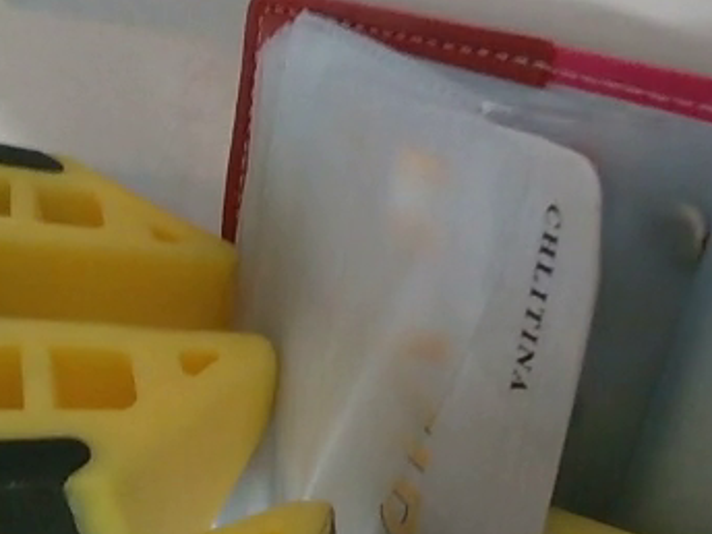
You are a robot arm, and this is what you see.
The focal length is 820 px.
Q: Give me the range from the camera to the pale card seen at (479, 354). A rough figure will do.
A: Its depth is about 8 centimetres.
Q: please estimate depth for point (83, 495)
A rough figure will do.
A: Approximately 9 centimetres.
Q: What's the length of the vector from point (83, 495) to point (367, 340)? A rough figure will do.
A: 4 centimetres
